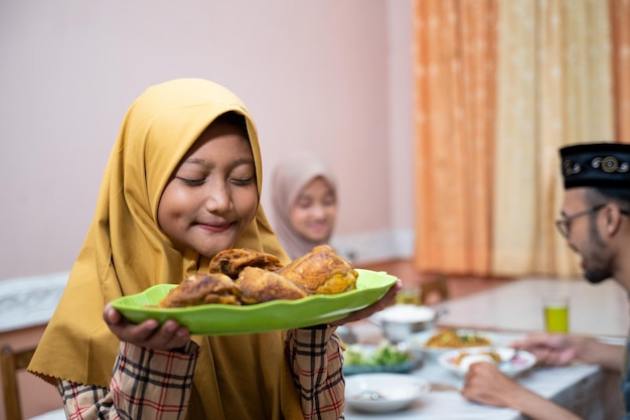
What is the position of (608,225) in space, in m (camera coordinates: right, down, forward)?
(0.90, 0.05, 2.28)

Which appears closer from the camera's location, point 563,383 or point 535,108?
point 563,383

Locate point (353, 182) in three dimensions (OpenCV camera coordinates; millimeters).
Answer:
(238, -167, 4551)

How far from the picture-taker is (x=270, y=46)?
3863 mm

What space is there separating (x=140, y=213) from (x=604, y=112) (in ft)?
10.6

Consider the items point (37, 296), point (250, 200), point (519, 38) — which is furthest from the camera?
point (519, 38)

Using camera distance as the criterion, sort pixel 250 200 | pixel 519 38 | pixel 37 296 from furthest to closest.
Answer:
pixel 519 38 > pixel 37 296 > pixel 250 200

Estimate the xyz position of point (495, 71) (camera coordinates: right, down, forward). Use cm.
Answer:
(104, -80, 425)

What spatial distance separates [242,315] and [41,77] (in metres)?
2.25

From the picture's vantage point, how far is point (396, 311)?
106 inches

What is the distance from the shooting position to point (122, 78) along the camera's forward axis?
10.2 ft

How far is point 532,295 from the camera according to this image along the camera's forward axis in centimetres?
352

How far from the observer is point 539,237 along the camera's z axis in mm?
4160

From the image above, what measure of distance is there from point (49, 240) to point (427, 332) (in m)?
1.51

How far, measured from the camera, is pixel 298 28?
4.07 metres

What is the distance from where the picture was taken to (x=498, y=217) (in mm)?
4246

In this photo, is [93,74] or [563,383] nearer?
[563,383]

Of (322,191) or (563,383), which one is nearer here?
(563,383)

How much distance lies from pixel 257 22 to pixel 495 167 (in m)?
1.59

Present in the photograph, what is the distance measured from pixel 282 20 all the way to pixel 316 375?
302cm

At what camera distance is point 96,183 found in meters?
3.06

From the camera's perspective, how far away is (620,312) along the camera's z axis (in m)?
3.04

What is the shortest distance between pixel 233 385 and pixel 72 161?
1918 mm
